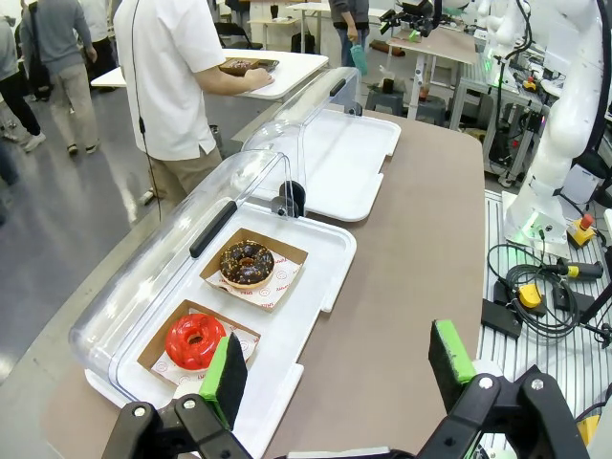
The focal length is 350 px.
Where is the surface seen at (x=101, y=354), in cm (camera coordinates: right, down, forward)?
(-21.9, 12.9, 31.3)

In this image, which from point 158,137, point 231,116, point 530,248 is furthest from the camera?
point 231,116

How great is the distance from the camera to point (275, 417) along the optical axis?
408 millimetres

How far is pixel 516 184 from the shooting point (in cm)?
236.0

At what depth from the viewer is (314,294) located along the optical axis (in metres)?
0.567

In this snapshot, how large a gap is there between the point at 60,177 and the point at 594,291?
3.251 meters

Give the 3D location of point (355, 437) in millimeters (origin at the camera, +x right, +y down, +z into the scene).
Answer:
(67, 274, 411)

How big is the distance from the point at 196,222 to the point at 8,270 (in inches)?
84.44

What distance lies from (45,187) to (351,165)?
8.430ft

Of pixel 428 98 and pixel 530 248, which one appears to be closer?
pixel 530 248

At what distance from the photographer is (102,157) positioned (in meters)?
2.459

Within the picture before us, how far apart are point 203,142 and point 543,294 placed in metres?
1.099

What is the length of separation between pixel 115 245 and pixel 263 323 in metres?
1.671

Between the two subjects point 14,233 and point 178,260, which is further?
point 14,233

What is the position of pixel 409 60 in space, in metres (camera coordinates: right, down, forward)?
(1.299, -2.169, 3.823)

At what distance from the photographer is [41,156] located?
2537 millimetres

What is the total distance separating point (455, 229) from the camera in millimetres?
694

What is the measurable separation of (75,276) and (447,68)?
14.281 ft

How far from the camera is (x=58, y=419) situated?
1.270ft

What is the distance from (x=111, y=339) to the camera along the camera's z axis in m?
0.326

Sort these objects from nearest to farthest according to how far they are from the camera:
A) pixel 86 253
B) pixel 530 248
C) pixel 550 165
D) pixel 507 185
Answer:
pixel 550 165 < pixel 530 248 < pixel 86 253 < pixel 507 185

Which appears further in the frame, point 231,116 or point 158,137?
point 231,116

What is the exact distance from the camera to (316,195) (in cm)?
74.8
